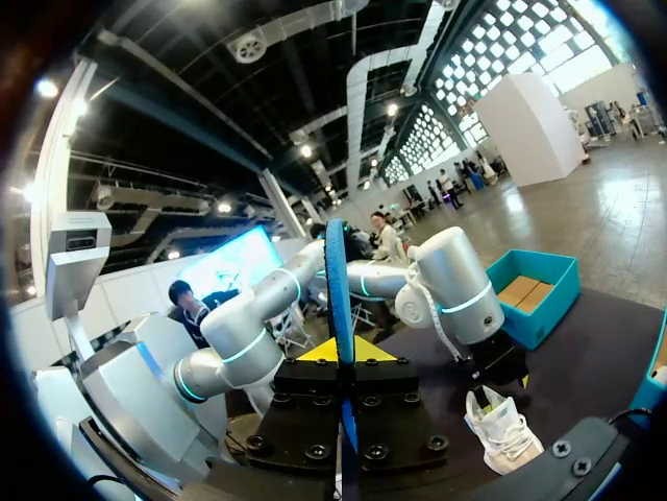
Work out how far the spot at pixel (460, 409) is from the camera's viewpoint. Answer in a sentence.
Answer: In this image, the depth of the spot at pixel (460, 409) is roughly 43 cm.
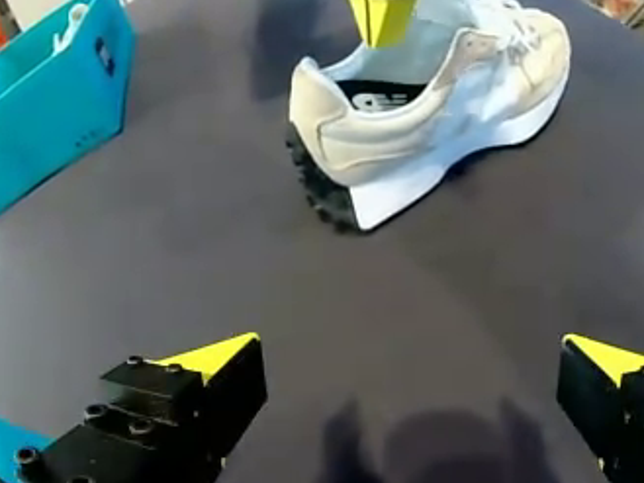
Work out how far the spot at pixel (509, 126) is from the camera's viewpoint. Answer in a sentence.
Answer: In this image, the depth of the spot at pixel (509, 126) is roughly 29 cm.
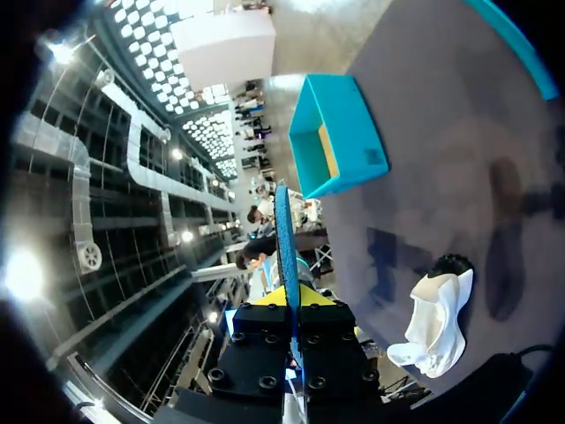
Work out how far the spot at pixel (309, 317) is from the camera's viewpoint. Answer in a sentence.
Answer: In this image, the depth of the spot at pixel (309, 317) is roughly 8 cm.
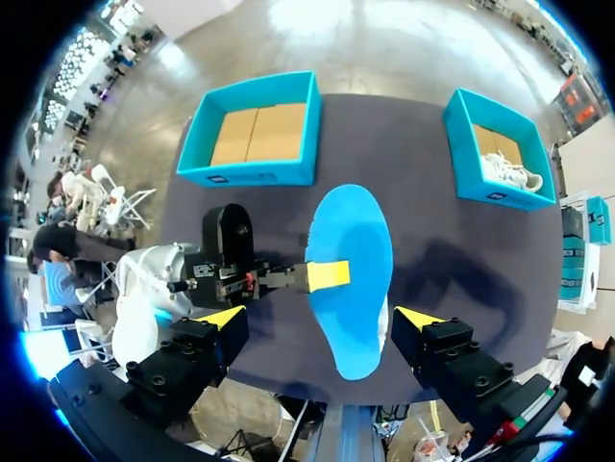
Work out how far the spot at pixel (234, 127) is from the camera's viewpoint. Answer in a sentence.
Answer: In this image, the depth of the spot at pixel (234, 127) is roughly 57 cm.
